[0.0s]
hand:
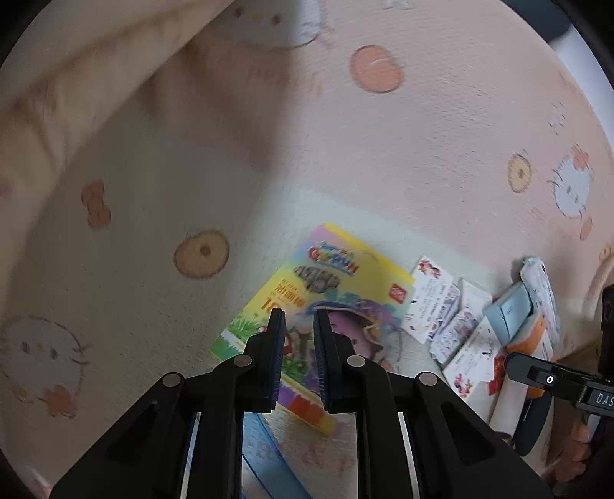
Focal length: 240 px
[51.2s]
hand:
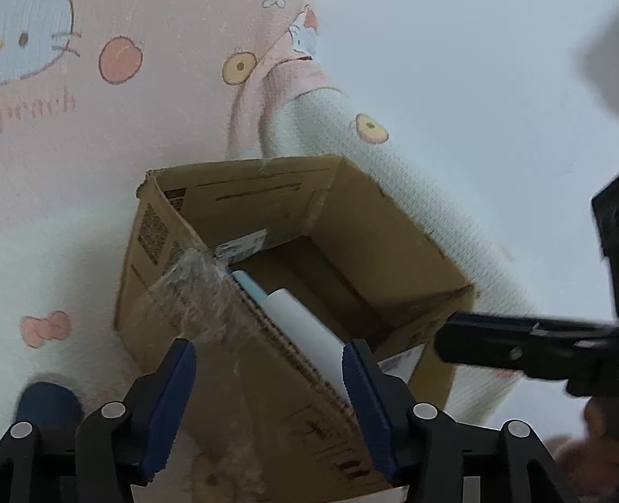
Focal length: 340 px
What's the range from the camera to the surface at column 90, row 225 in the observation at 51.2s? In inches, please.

13.5

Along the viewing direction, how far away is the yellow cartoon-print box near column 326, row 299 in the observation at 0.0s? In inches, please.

7.9

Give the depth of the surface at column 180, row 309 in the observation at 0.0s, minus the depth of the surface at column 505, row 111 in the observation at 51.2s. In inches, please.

-10.0

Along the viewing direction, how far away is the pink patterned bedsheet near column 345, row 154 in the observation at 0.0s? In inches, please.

9.5

